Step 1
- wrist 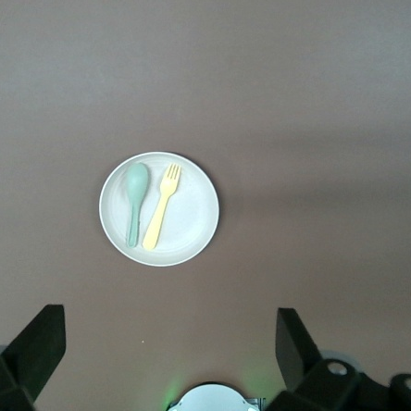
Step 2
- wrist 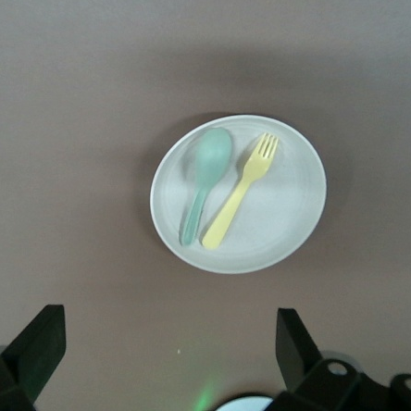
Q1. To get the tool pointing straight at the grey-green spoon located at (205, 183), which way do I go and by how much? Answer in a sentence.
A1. To aim the arm at the grey-green spoon located at (205, 183), jog it 2.2 cm to the right and 5.1 cm up.

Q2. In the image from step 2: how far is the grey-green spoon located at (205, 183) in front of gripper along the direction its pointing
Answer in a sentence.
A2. The remaining forward travel before the fingers are even with the grey-green spoon located at (205, 183) is 24.6 cm.

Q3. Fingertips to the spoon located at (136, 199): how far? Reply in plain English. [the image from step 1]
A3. Distance from the fingertips to the spoon located at (136, 199): 44.7 cm.

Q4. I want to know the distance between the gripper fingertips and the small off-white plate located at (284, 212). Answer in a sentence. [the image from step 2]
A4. The gap from the gripper tips to the small off-white plate located at (284, 212) is around 30.6 cm.

